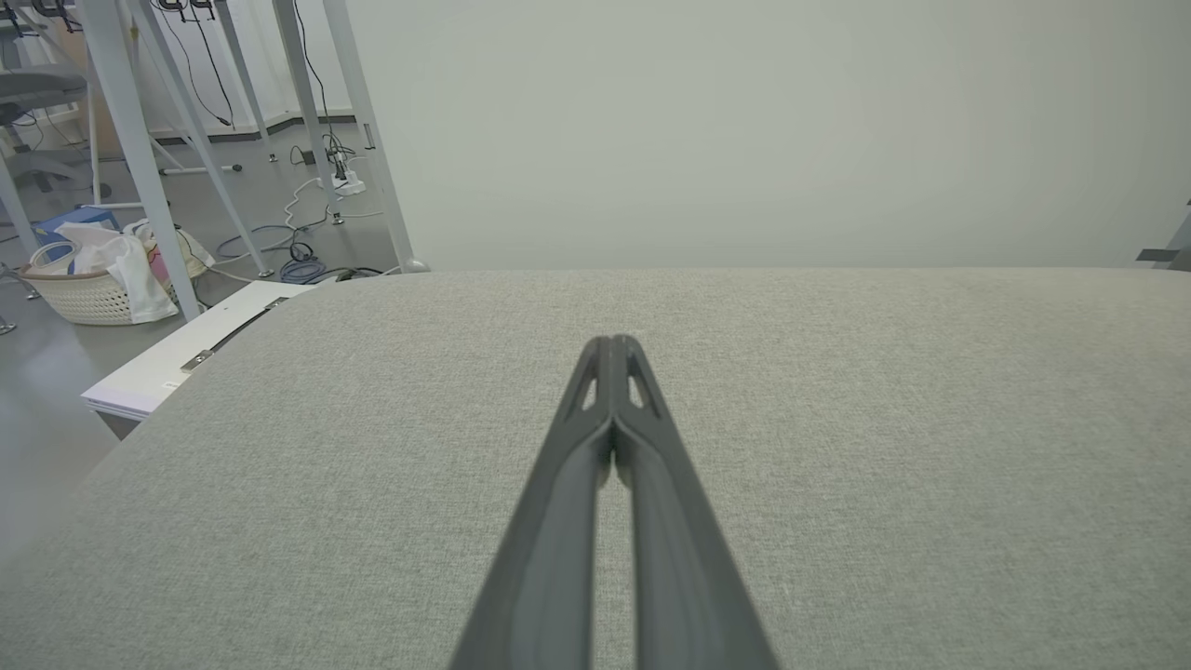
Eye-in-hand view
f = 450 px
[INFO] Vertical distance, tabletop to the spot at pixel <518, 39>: 7 in
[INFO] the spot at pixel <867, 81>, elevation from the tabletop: 5 in
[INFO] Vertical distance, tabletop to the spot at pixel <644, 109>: 4 in
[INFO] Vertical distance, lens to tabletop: 9 in
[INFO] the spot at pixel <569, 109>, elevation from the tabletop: 4 in
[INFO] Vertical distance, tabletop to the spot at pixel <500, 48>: 7 in
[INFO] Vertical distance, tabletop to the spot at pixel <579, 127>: 3 in
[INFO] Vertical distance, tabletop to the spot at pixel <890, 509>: 0 in
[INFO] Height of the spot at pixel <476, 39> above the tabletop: 7 in
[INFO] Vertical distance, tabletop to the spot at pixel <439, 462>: 0 in
